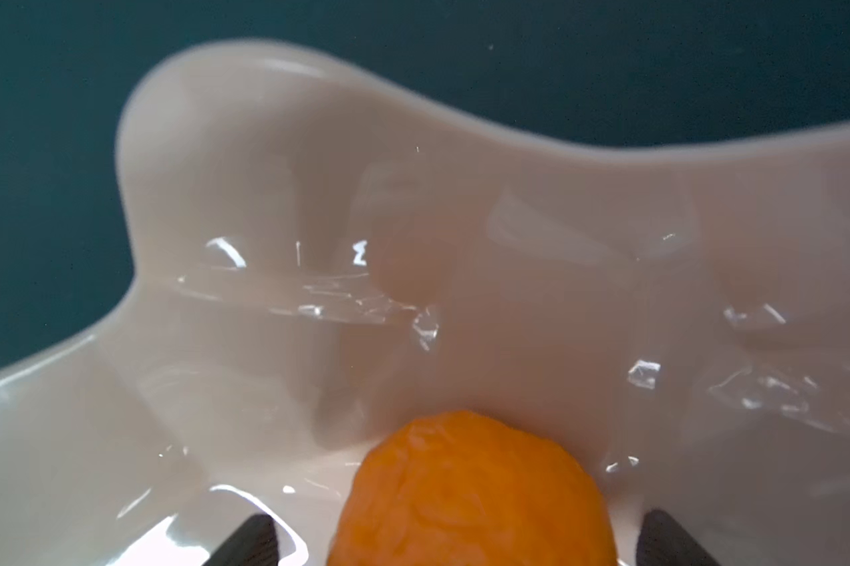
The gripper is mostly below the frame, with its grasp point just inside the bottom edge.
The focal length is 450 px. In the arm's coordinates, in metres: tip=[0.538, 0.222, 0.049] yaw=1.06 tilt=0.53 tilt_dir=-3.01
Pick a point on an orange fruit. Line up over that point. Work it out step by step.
Orange fruit: pixel (470, 554)
Going straight down, the gripper lands at: (445, 540)
Offset right in the picture ~ 0.012 m
Offset up in the picture ~ 0.012 m, after correcting for the viewing angle (in raw pixels, the point is below the landing spot)
Picture right, in the arm's axes = (cos(yaw), sin(yaw)) = (cos(1.06), sin(1.06)) = (0.489, 0.872)
Picture up, in the arm's axes = (-sin(yaw), cos(yaw)) = (-0.872, 0.489)
Move = offset right * picture right + offset up * picture up = 0.012 * (0.489, 0.872) + 0.012 * (-0.872, 0.489) = (-0.005, 0.016) m
Target = tip + move = (0.538, 0.222) + (-0.005, 0.016) = (0.533, 0.238) m
Length of the move = sqrt((-0.005)**2 + 0.016**2) = 0.017 m
Lined up to begin with (within 0.02 m)? 0.017 < 0.02, so yes
